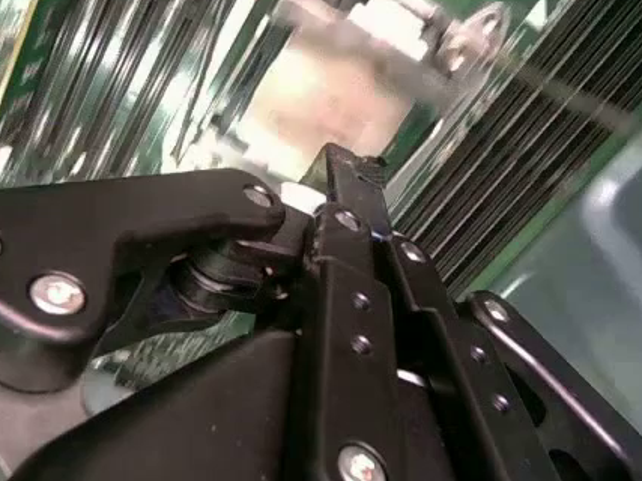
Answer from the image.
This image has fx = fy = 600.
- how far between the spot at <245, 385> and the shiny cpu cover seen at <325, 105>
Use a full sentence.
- Going straight from the spot at <245, 385> to the shiny cpu cover seen at <325, 105> covers 13.0 cm.
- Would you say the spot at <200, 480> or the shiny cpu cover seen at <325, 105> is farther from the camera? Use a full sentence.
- Looking at the spot at <200, 480> and the shiny cpu cover seen at <325, 105>, the one further back is the shiny cpu cover seen at <325, 105>.
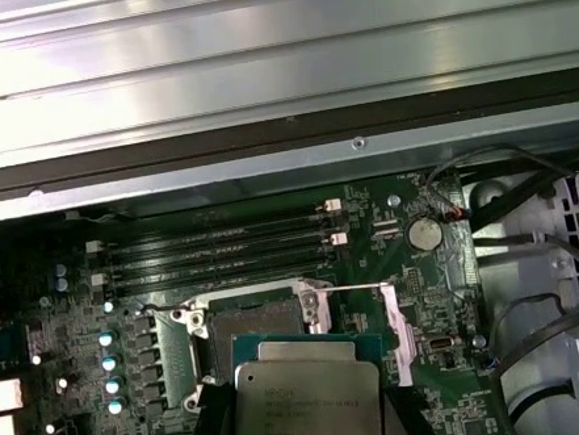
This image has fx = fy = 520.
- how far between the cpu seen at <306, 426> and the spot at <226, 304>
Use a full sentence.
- Going straight from the cpu seen at <306, 426> to the spot at <226, 304> covers 17.9 cm.
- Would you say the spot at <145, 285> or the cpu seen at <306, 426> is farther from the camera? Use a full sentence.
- Looking at the spot at <145, 285> and the cpu seen at <306, 426>, the one further back is the spot at <145, 285>.
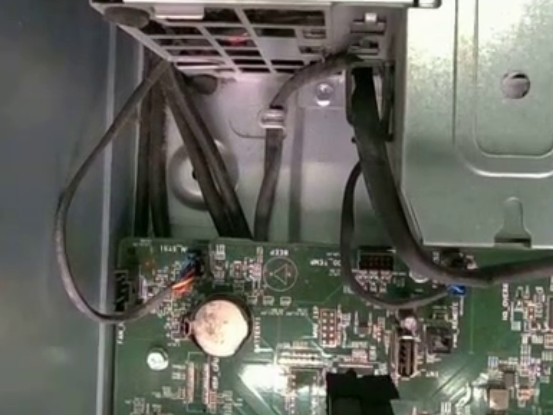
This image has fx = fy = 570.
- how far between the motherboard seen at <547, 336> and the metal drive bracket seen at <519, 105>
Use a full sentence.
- Going straight from the motherboard seen at <547, 336> to the metal drive bracket seen at <519, 105> covers 11.5 cm.
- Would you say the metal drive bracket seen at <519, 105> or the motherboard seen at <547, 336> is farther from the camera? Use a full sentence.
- Looking at the metal drive bracket seen at <519, 105> and the motherboard seen at <547, 336>, the one further back is the motherboard.
